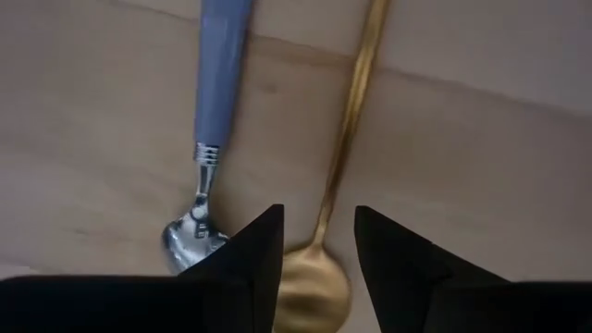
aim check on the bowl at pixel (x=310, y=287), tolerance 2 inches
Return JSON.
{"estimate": true}
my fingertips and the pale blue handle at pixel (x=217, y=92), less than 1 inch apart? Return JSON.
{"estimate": false}
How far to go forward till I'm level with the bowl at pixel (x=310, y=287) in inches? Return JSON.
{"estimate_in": 0.5}
